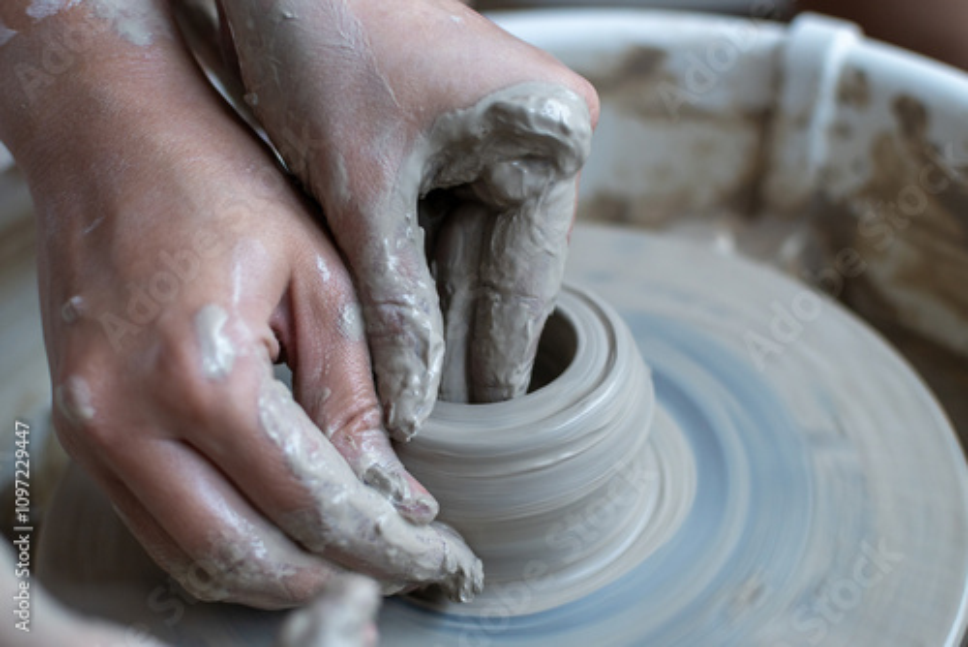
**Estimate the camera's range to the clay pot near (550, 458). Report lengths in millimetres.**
The clay pot near (550, 458) sits 393 millimetres from the camera.

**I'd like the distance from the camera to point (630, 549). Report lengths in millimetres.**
The estimated depth of point (630, 549) from the camera is 426 millimetres.

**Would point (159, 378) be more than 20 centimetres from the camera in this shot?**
yes

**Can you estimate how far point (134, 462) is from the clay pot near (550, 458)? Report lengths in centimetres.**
Taking depth into account, the clay pot near (550, 458) and point (134, 462) are 11 centimetres apart.

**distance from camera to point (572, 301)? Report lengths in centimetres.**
Looking through the camera, point (572, 301) is about 44 centimetres away.

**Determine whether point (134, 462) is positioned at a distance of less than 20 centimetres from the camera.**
no

